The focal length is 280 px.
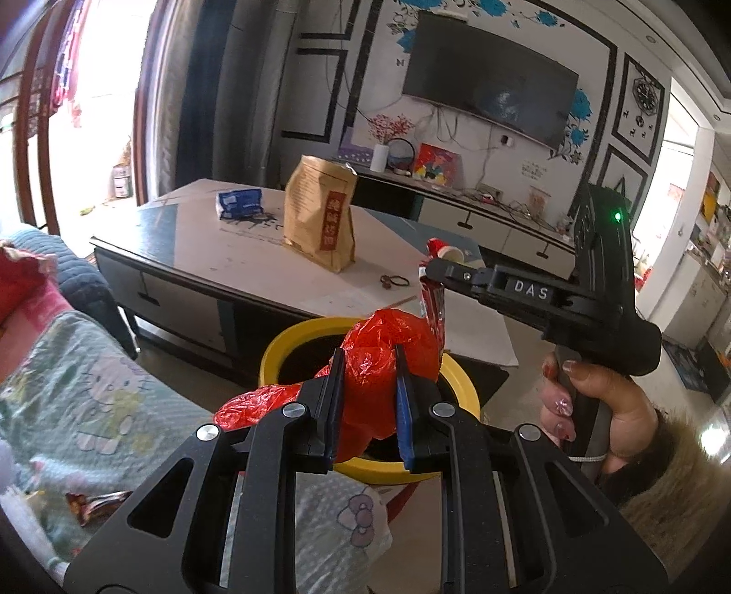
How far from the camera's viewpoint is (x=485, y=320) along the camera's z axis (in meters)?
0.649

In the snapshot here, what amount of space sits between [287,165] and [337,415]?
2419mm

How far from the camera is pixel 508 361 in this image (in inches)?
21.49

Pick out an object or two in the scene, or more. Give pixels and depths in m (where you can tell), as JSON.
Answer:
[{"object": "low white table", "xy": [255, 255], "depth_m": 0.678}, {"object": "crumpled red plastic bag", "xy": [387, 348], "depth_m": 0.122}, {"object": "wrapper", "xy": [432, 304], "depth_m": 0.232}, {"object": "blue packet", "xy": [239, 204], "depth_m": 0.835}, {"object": "brown paper bag", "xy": [322, 212], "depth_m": 0.607}, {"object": "cartoon-print blanket", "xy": [91, 387]}]

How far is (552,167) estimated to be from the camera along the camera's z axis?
170.3 cm

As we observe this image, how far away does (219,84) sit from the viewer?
4.342 ft

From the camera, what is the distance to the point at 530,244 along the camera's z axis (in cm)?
171.8

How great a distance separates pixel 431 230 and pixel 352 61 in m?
1.652

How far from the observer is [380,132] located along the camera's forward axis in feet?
5.869

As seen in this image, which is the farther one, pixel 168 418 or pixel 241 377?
pixel 241 377

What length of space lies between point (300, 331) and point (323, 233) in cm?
31.4

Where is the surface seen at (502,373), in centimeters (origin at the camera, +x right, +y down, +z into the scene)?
(30.2, 18.1, 54.8)

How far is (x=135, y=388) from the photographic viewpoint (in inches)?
7.49

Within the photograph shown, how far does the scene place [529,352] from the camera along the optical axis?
1349 mm

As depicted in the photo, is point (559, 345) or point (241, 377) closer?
point (559, 345)

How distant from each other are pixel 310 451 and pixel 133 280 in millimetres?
888

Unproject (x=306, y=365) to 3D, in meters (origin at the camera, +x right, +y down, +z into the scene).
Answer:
(-0.083, 0.105, 0.385)

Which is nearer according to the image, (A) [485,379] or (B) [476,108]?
(A) [485,379]
